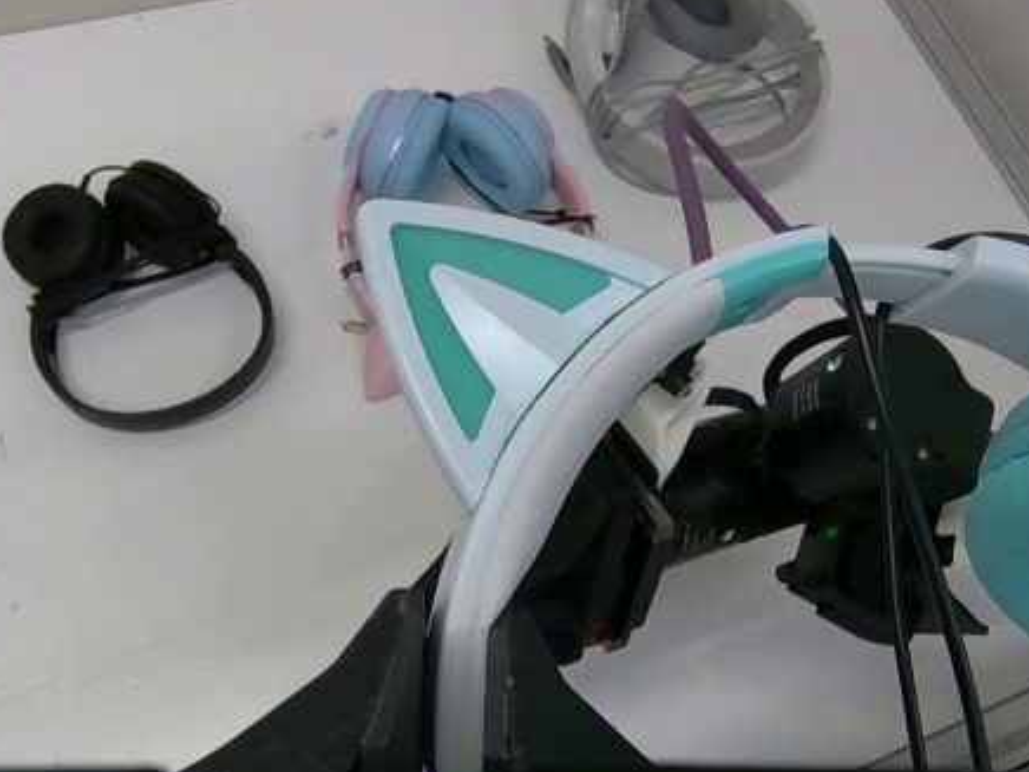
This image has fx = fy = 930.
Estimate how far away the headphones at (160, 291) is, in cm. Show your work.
True span ≈ 14.1 cm
Opposite edges: (32, 326), (253, 266)
Apparent span = √((253 - 32)² + (326 - 266)²) = 229 px
Depth = focal length × true span / apparent span = 930 × 14.1 / 229 = 57.3 cm
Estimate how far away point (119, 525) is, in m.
0.559
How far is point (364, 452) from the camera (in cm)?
59.9
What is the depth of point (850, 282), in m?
0.169
